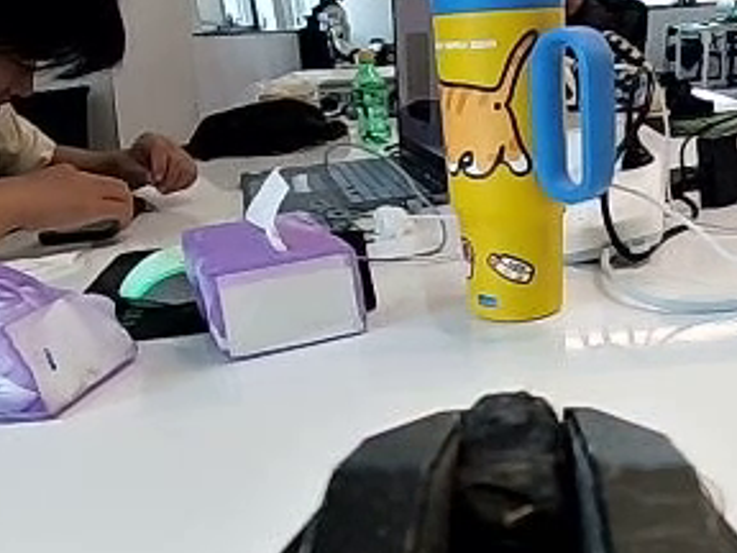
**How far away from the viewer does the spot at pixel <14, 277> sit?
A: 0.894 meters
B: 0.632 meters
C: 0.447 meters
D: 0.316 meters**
C

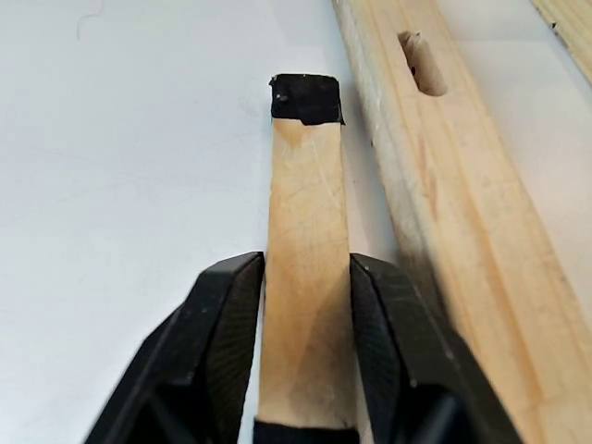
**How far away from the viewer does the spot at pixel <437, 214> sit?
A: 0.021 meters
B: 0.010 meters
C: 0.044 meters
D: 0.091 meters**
D

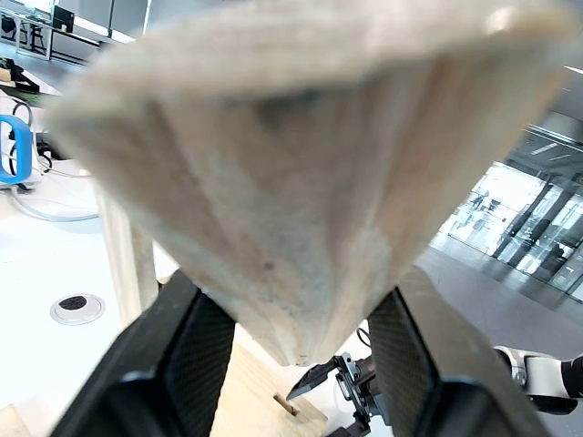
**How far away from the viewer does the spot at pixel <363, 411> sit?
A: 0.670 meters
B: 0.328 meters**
B

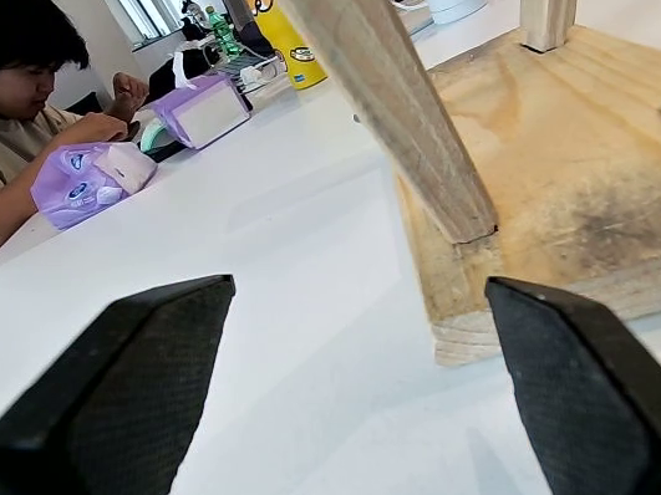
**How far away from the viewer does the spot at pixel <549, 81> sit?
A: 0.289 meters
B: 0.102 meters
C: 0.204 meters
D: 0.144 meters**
C

